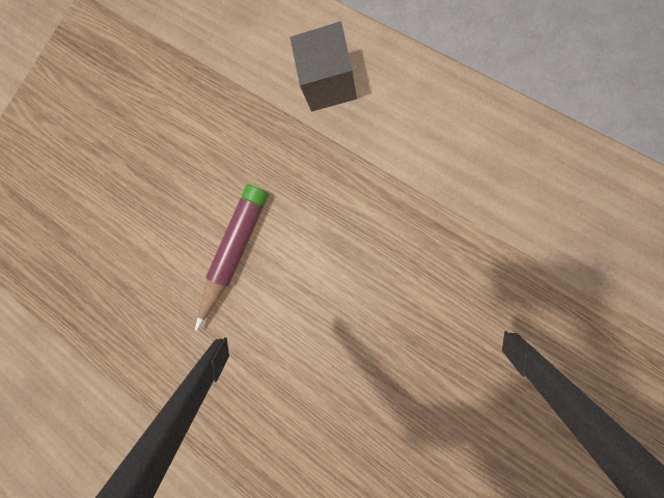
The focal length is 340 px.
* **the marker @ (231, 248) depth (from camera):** 0.23 m
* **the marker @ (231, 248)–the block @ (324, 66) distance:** 0.13 m
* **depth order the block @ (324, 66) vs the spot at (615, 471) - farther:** the block @ (324, 66)
